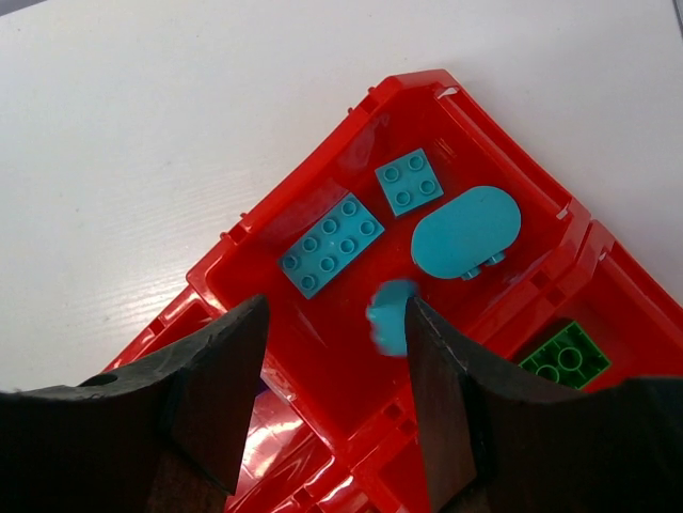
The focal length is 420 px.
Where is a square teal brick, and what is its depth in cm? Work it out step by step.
Location: (410, 181)
Edge pixels: (386, 194), (432, 170)
Apparent span = sqrt((432 - 386)**2 + (194 - 170)**2) = 52 px
True span ~ 3.0 cm
Depth = focal length * true span / apparent span = 420 * 3.0 / 52 = 24.2 cm
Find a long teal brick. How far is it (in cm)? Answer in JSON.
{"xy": [332, 243], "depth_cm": 25.1}
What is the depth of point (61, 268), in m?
0.303
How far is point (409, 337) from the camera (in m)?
0.139
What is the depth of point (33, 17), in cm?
30.9
